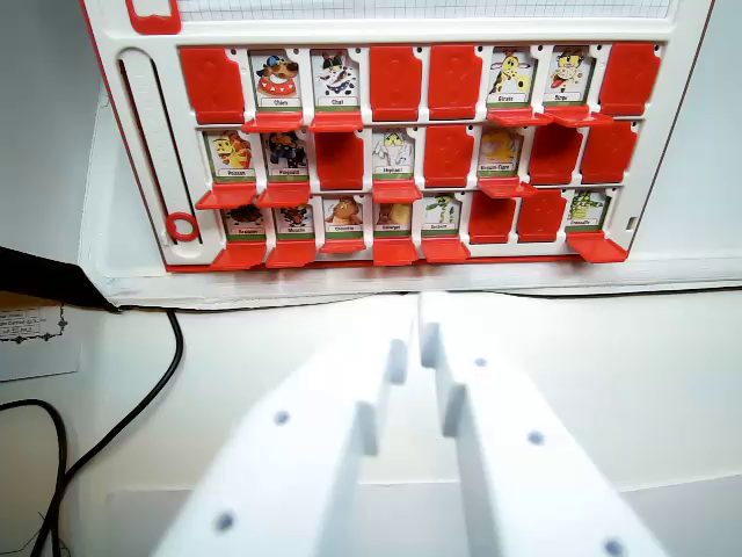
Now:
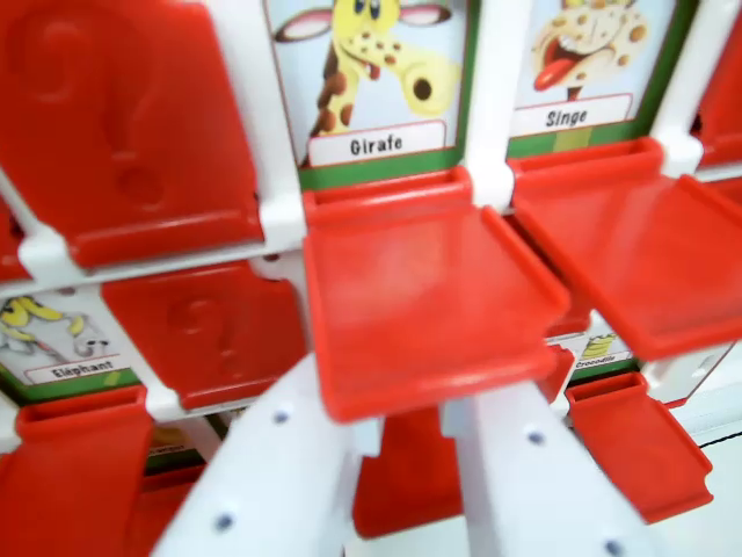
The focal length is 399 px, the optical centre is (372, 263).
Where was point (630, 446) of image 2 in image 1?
[591, 247]
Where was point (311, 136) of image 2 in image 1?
[489, 92]
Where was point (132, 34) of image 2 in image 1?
[467, 62]
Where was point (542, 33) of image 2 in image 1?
[552, 71]
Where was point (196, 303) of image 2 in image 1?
[447, 138]
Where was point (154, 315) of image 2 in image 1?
[435, 140]
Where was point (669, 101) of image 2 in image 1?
[588, 92]
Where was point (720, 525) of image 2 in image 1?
[661, 346]
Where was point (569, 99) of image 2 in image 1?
[560, 90]
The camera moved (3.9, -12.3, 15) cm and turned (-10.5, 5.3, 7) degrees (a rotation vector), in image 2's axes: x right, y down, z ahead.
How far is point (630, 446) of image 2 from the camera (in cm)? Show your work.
Match in image 1: (591, 247)
Lens distortion: small
With the camera's turn undone = (591, 247) rotated by (10.5, -5.3, -7) degrees = (543, 151)
Shift in y = 151 − 446 = -295 px
Pixels from centre = 151 − 263 = -112 px
Depth = (focal length × move down − pixels from centre × move ahead) ÷ shift = (399 × (-12.3) − (-112) × 15) ÷ (-295) = (-4907.7 − (-1680)) ÷ (-295) = -3227.7 ÷ (-295) = 10.9 cm
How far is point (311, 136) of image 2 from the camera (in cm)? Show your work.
Match in image 1: (489, 92)
Lens distortion: small
With the camera's turn undone = (489, 92) rotated by (10.5, -5.3, -7) degrees = (432, -10)
Shift in y = -10 − 136 = -146 px
Pixels from centre = -10 − 263 = -273 px
Depth = (focal length × move down − pixels from centre × move ahead) ÷ shift = (399 × (-12.3) − (-273) × 15) ÷ (-146) = (-4907.7 − (-4095)) ÷ (-146) = -812.7 ÷ (-146) = 5.6 cm
